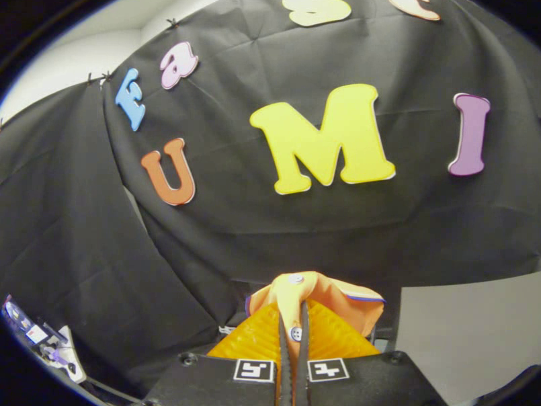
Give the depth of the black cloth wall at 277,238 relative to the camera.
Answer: 0.782 m
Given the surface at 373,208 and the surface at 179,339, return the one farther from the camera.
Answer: The surface at 179,339
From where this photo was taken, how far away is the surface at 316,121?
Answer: 0.545 m
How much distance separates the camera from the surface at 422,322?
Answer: 0.234 m
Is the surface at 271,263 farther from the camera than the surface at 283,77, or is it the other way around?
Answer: The surface at 271,263
